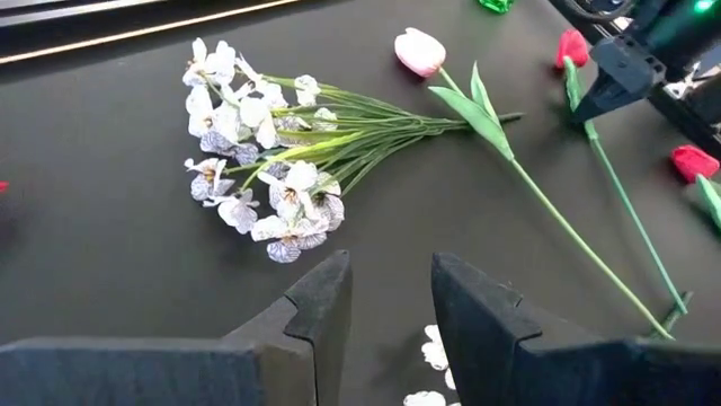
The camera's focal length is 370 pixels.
What's the minimum gripper opening that fits around the pink tulip at (419, 49)? Measure in metres. Round it. Answer in JSON. -> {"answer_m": 0.05}
Is the white-blossomed sprig at (306, 147) nearer the camera than the pink tulip at (419, 49), or is it the reverse? Answer in JSON. -> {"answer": "white-blossomed sprig"}
Say the depth of the blossom at (299, 235). Measure in metres. Round it. Answer in JSON. -> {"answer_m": 0.20}
